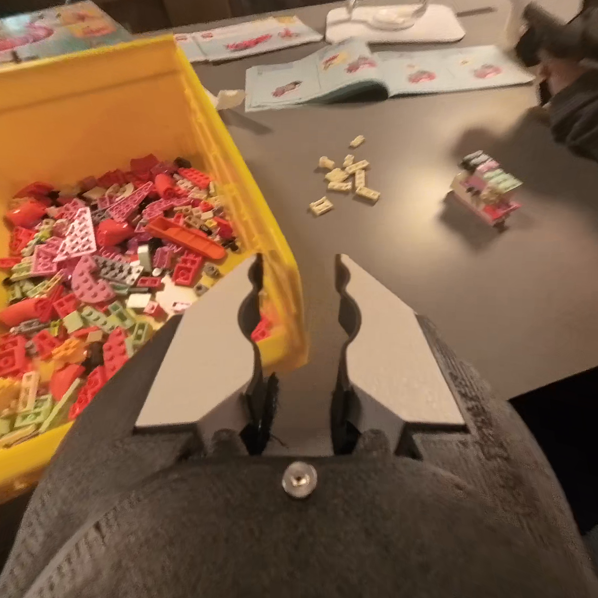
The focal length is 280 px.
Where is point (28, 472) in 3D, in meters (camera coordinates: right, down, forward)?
(-0.117, 0.074, 0.129)

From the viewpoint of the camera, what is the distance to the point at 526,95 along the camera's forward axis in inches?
13.74

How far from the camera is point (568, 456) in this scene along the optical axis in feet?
0.726

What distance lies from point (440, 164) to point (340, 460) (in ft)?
1.074

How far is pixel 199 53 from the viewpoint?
1.467 feet

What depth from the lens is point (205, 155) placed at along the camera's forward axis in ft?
0.853

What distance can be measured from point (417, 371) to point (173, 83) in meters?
0.332

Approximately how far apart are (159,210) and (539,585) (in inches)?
11.72

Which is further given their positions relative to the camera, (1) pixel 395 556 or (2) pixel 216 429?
(2) pixel 216 429

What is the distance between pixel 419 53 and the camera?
0.418 meters

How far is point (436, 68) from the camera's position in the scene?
391mm

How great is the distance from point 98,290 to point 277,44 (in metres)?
0.492

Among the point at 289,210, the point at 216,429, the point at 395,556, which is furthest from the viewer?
the point at 289,210

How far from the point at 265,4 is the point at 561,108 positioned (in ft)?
11.354

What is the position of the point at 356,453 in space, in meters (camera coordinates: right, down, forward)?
(0.012, 0.031, 0.059)

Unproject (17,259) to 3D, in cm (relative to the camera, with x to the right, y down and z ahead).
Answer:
(-23.5, -3.4, 24.0)

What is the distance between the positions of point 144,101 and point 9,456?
0.296 metres

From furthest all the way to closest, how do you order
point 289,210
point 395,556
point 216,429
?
1. point 289,210
2. point 216,429
3. point 395,556

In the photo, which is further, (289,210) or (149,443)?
(289,210)

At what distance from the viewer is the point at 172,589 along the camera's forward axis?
0.135ft

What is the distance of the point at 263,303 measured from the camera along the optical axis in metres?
0.202

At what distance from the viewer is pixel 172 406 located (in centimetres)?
6.8
